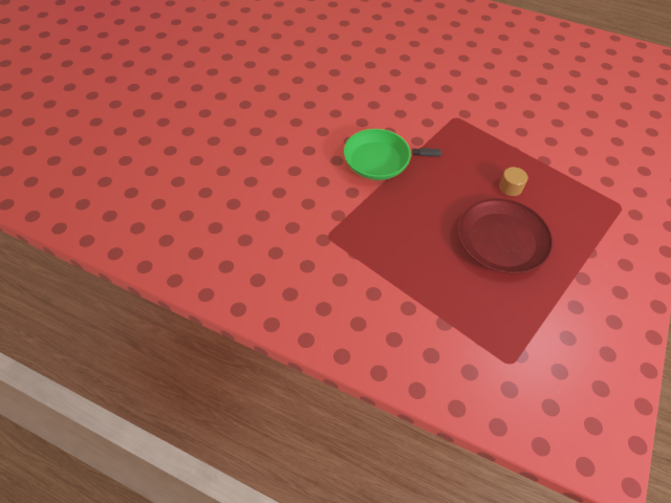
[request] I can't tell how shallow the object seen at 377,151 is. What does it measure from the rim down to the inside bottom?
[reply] Approximately 2.0 centimeters
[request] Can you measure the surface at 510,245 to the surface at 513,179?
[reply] Approximately 11.9 centimeters
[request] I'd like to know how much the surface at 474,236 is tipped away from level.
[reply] Approximately 3 degrees
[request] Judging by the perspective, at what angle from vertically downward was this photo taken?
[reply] Approximately 35 degrees
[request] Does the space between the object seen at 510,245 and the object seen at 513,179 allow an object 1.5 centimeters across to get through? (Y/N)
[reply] Y
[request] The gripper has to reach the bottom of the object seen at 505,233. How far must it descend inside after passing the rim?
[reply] Approximately 1.4 centimeters
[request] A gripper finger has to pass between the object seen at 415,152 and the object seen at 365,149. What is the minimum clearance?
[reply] Approximately 1.3 centimeters
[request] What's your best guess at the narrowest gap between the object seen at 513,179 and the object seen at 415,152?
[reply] Approximately 11.1 centimeters
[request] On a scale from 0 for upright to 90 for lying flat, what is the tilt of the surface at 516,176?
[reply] Approximately 90 degrees
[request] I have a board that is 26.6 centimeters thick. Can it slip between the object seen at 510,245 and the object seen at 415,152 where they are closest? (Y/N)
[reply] N
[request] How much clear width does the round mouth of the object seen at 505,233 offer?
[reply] Approximately 14.1 centimeters
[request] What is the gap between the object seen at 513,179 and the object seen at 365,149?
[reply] Approximately 15.6 centimeters
